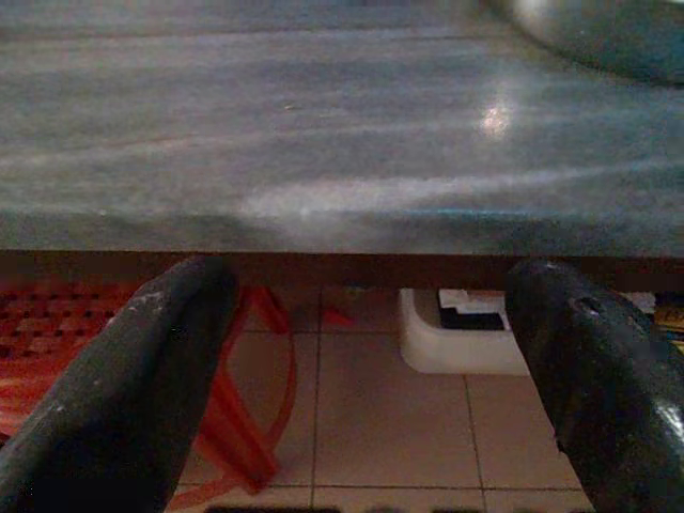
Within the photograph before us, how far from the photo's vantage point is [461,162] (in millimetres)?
110

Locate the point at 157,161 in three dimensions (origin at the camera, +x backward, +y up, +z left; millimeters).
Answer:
(-109, 24, 47)

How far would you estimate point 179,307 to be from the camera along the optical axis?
2.85 inches

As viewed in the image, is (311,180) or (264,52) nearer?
(311,180)

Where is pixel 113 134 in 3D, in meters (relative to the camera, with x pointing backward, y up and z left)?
(-0.114, 0.033, 0.062)

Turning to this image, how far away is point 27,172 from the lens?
0.346ft

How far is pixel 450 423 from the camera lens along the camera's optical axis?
78.9cm

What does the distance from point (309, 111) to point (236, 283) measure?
0.05m

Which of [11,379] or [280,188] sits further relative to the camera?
[11,379]

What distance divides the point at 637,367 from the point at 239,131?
101 millimetres

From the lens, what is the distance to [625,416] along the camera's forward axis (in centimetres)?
6.2

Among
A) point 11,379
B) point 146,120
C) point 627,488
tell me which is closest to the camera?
point 627,488

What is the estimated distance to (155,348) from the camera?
0.06m

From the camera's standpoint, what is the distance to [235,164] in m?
0.11

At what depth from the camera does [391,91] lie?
12.7 centimetres

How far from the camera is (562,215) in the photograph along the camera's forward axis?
0.328ft

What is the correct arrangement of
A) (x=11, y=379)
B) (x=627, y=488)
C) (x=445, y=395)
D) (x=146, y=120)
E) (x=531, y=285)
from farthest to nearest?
(x=445, y=395)
(x=11, y=379)
(x=146, y=120)
(x=531, y=285)
(x=627, y=488)

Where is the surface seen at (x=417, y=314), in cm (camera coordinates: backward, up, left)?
(-68.6, -9.0, -11.1)

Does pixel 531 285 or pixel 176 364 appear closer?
pixel 176 364

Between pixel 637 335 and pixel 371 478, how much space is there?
2.493ft

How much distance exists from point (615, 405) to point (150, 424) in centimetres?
6.8

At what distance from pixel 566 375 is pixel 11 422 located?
422mm

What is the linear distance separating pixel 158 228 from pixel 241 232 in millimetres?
19
